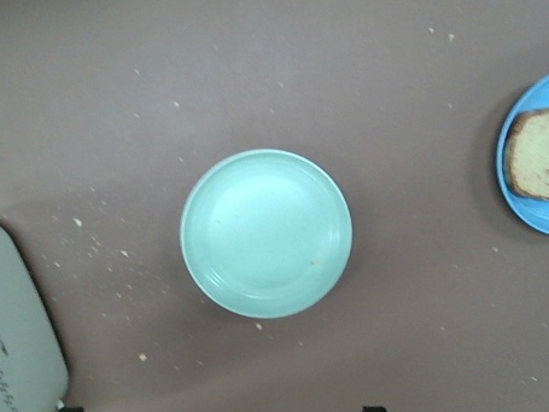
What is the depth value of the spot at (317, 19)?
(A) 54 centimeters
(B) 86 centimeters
A
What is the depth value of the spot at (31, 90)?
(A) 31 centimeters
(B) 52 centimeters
B
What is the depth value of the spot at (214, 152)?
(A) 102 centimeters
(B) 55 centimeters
B
